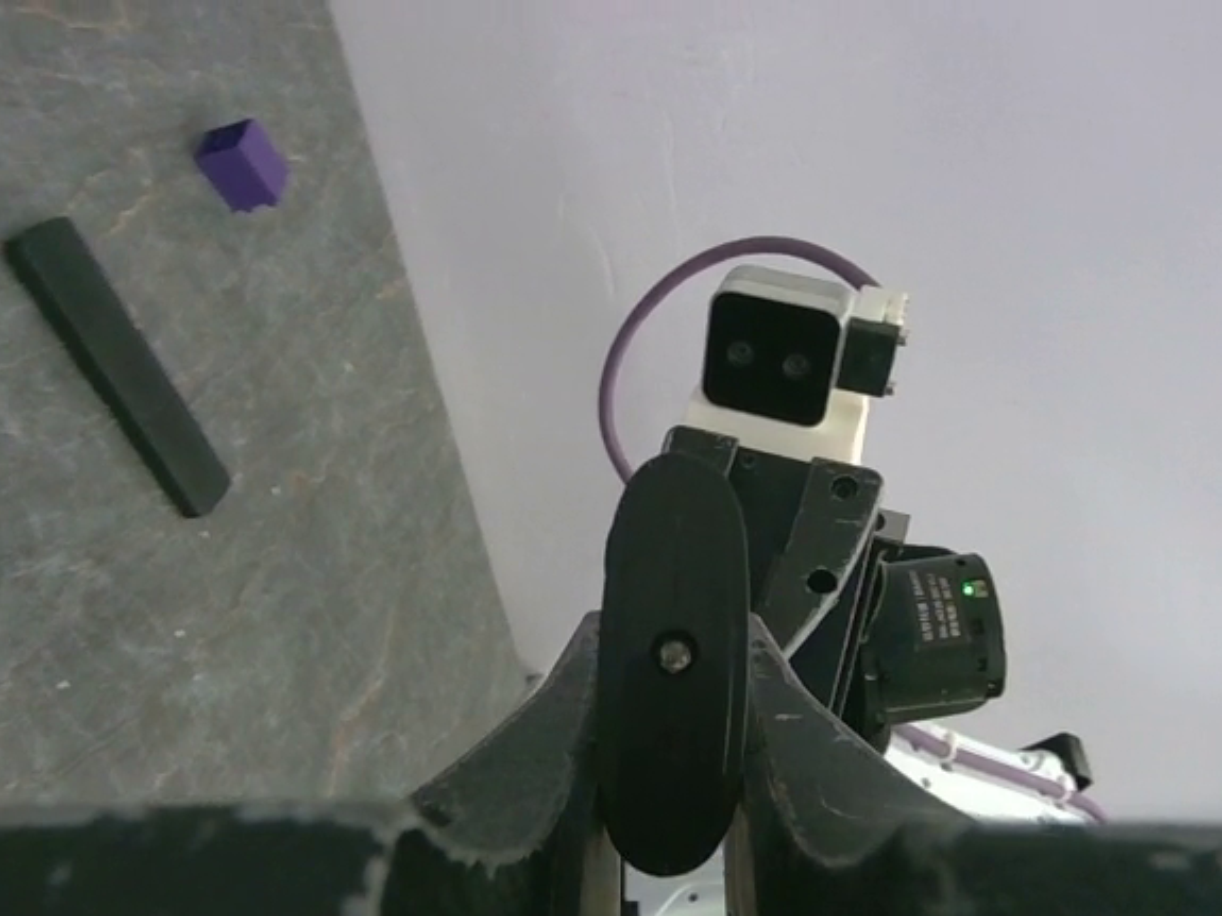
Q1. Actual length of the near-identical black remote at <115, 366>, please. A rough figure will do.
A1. 15 cm

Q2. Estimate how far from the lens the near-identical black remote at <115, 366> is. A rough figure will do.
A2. 43 cm

